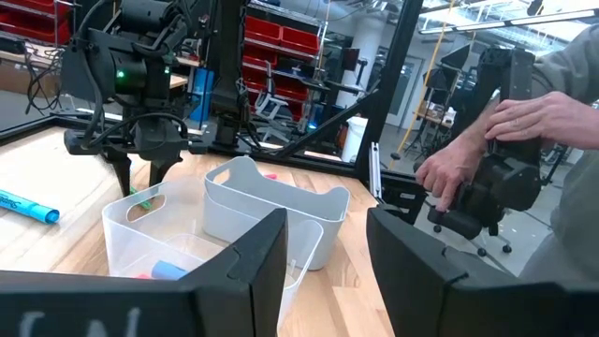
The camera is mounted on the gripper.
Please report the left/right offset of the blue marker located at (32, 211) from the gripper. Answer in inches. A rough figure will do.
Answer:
left 13
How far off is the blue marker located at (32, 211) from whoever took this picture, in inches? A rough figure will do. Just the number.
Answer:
14
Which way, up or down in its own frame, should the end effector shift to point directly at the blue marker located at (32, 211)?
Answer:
down
